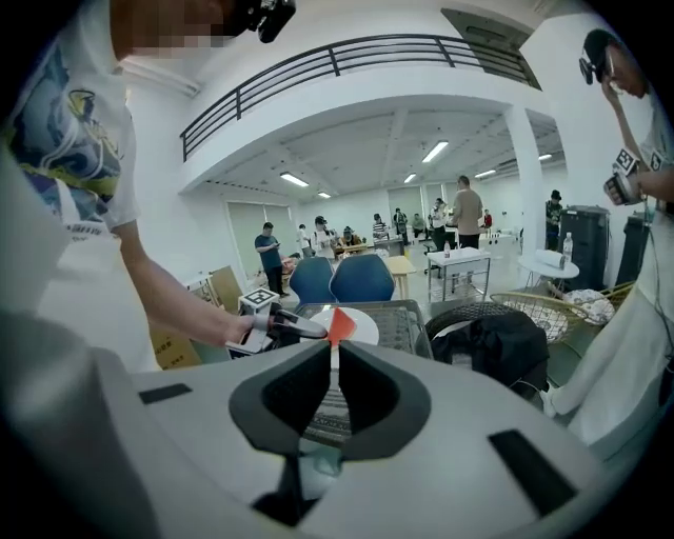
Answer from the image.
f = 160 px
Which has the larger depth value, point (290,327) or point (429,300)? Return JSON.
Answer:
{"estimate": "point (429,300)"}
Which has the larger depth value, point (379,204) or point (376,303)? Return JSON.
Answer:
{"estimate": "point (379,204)"}
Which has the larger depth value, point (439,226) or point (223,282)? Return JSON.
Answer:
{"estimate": "point (439,226)"}
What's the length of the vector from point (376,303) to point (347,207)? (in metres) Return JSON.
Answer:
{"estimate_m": 5.23}
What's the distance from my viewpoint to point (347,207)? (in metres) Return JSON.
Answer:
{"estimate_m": 5.52}
